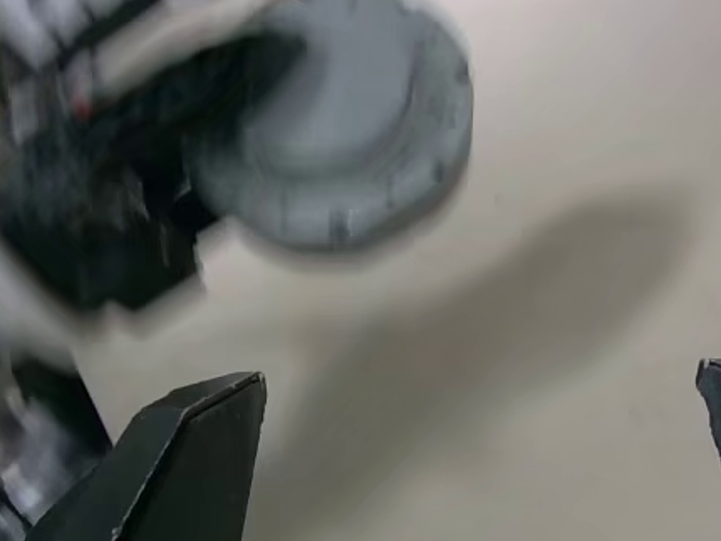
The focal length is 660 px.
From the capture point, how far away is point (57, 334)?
19.9 cm

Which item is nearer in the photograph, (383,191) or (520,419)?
(383,191)

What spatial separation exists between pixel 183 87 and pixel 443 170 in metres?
0.069

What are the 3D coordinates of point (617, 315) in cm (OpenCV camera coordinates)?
(8.7, 1.5, 21.8)

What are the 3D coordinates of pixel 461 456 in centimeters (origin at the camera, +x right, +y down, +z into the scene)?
(3.3, 6.0, 20.9)

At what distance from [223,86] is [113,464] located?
0.129 meters

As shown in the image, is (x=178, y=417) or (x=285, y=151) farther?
(x=285, y=151)

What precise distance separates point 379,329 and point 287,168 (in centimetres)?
12.7

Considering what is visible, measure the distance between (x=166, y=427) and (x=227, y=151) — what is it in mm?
119

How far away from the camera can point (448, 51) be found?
0.177 m

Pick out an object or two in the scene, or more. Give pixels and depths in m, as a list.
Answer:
- housing [347,116]: 0.172 m

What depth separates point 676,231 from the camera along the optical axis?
23.5cm

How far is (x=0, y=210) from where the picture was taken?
0.600ft

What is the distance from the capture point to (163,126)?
0.580ft

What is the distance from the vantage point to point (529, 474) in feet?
0.618

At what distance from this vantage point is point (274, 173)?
0.176 meters

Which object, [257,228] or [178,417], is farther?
[257,228]

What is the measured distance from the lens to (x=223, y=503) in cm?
8.2
